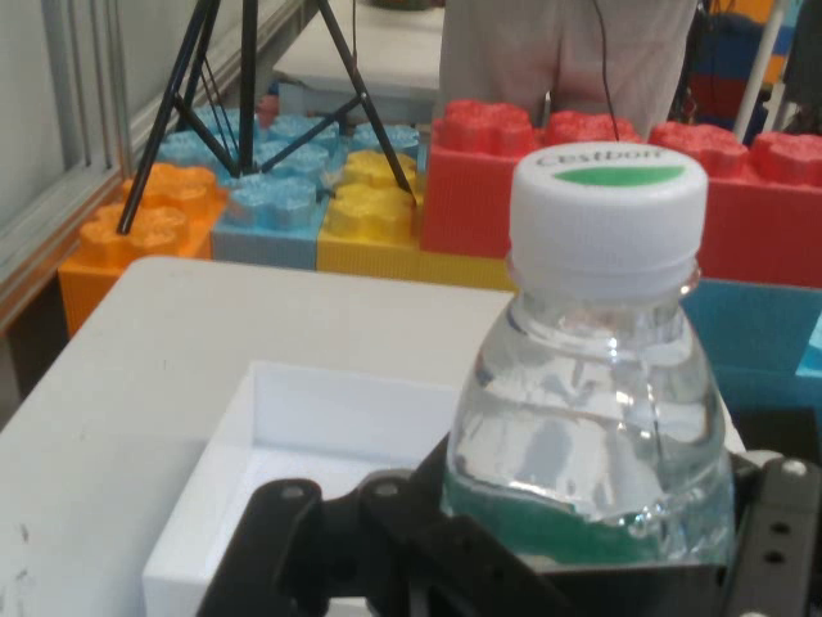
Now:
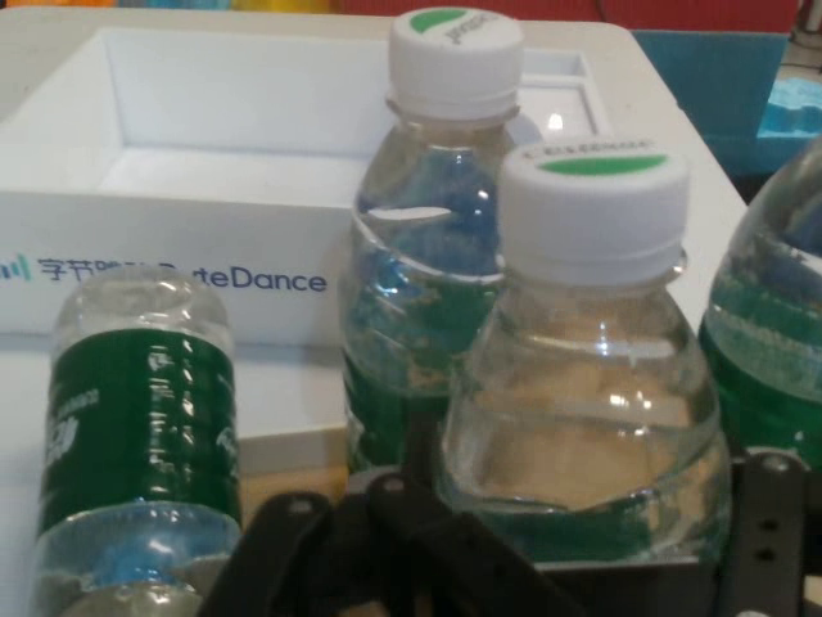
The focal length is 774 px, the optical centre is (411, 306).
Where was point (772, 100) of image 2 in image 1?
[812, 342]
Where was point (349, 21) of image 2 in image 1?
[438, 292]
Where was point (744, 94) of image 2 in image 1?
[784, 337]
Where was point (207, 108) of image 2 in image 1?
[329, 423]
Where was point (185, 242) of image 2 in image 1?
out of view
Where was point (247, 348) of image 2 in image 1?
out of view
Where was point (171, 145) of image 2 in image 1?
[292, 447]
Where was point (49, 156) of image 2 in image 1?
[208, 495]
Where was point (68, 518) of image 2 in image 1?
out of view
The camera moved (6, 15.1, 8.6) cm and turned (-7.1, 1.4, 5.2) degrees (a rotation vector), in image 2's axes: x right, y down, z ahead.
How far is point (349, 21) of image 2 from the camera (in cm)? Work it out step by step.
Same point in image 1: (438, 292)
Lens distortion: small
Corrected for the turn = (438, 292) rotated by (7.1, -1.4, -5.2) degrees = (413, 194)
Shift in y = 194 - 21 = 173 px
Pixels from centre = 194 - 306 = -112 px
Depth = (focal length * move down - pixels from centre * move ahead) / shift = (774 * 15.1 - (-112) * 8.6) / 173 = (11687.4 - (-963.2)) / 173 = 12650.6 / 173 = 73.1 cm
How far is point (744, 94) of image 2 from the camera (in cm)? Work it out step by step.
Same point in image 1: (784, 337)
Lens distortion: small
Corrected for the turn = (784, 337) rotated by (7.1, -1.4, -5.2) degrees = (760, 208)
Shift in y = 208 - 94 = 114 px
Pixels from centre = 208 - 306 = -98 px
Depth = (focal length * move down - pixels from centre * move ahead) / shift = (774 * 15.1 - (-98) * 8.6) / 114 = (11687.4 - (-842.8)) / 114 = 12530.2 / 114 = 109.9 cm
